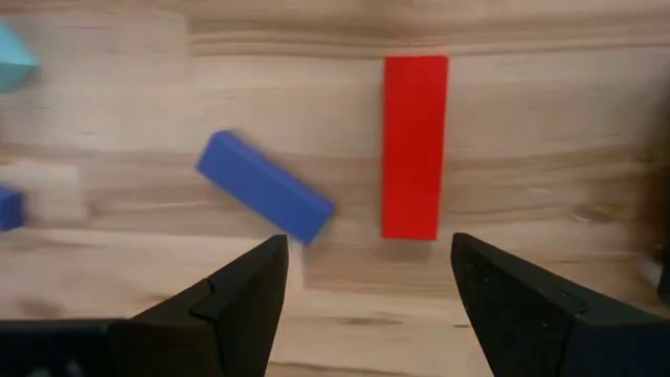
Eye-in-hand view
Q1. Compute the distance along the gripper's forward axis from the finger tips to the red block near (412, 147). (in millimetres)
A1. 68 millimetres

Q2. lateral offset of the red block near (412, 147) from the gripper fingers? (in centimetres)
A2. 2.4 centimetres right

